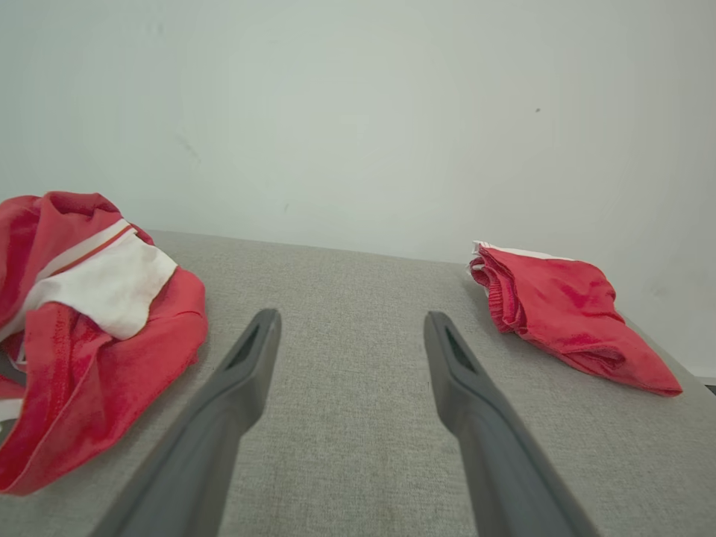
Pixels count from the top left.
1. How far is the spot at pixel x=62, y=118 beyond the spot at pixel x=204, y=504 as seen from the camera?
502 millimetres
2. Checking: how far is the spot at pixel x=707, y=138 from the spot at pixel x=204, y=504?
812 millimetres
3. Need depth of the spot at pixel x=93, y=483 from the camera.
172 millimetres
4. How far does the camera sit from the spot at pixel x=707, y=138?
564 millimetres
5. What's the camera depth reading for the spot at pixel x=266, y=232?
648 millimetres
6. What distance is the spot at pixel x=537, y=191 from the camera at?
608 millimetres
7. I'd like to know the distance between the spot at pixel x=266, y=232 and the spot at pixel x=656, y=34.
668 millimetres
